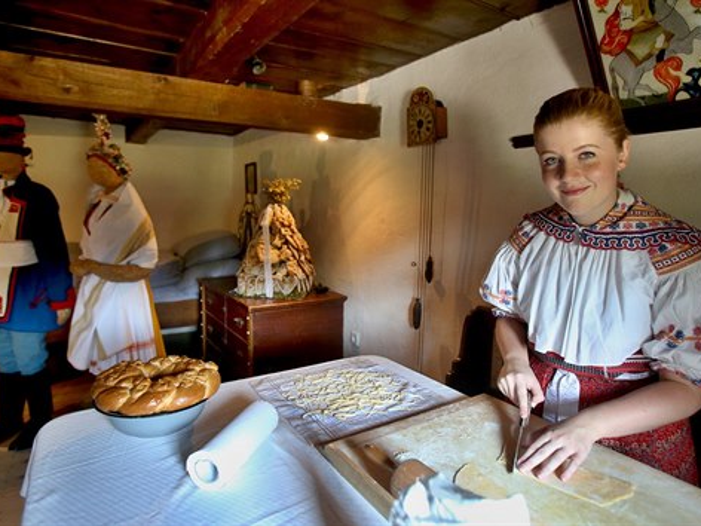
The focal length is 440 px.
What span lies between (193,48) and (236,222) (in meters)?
2.62

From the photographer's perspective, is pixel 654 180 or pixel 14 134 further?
pixel 14 134

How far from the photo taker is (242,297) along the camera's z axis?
2244 millimetres

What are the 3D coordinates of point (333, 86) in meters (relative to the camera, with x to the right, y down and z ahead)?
(-0.09, -0.95, 2.36)

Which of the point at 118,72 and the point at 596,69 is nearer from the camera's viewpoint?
the point at 596,69

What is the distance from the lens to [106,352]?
6.84 ft

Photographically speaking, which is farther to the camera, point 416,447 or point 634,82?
point 634,82

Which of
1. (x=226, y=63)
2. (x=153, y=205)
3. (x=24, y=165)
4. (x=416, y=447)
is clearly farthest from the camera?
(x=153, y=205)

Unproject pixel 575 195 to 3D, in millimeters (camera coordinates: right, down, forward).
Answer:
(425, -127, 818)

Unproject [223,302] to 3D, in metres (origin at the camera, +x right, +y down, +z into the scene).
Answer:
(-0.71, 0.22, 2.46)

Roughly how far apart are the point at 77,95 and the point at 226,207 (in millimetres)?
2758

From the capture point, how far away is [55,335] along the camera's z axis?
9.64 feet

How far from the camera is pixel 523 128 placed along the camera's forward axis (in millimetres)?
1468

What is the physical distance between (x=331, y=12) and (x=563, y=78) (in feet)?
2.52

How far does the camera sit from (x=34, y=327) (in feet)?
6.30

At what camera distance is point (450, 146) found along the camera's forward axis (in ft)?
5.78

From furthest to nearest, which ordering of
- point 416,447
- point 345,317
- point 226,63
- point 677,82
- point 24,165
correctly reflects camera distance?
point 345,317, point 24,165, point 226,63, point 677,82, point 416,447

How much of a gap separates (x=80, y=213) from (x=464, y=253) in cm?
337

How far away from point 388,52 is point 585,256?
132cm

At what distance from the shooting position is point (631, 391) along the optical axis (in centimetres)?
81

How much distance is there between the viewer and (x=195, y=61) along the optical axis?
1.73 meters

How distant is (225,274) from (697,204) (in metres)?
2.73

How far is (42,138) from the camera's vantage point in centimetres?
351
